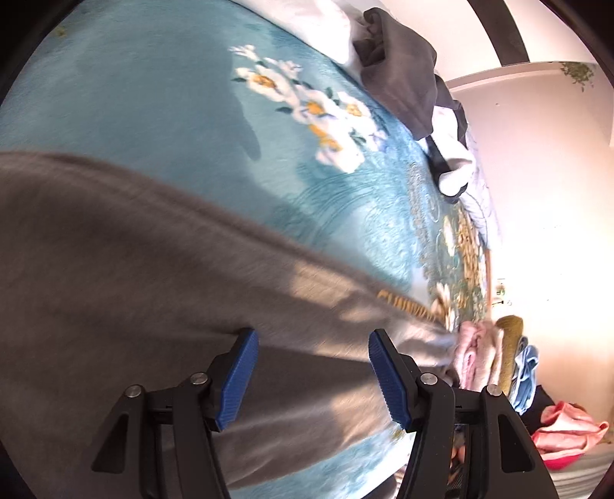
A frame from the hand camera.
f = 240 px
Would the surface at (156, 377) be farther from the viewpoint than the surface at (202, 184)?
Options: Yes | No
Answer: No
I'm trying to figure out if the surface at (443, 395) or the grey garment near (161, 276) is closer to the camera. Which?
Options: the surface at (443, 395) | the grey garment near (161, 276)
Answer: the surface at (443, 395)
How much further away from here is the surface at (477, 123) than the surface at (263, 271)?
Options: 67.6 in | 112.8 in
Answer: 67.6 in
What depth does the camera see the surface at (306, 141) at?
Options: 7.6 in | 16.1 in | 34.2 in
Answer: 7.6 in
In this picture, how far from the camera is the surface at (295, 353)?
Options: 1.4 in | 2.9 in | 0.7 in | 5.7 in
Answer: 5.7 in
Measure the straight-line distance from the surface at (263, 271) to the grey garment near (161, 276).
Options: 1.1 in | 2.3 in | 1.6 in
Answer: 2.3 in
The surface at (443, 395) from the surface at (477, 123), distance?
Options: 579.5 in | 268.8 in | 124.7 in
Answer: 124.7 in
